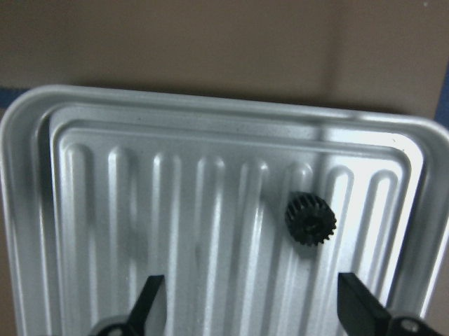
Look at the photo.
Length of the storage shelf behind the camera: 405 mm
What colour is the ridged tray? The ridged tray is silver.
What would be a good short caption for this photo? Small black gear on a ridged metal tray
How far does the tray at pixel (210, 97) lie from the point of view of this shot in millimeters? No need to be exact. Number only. 146
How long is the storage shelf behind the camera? 405 mm
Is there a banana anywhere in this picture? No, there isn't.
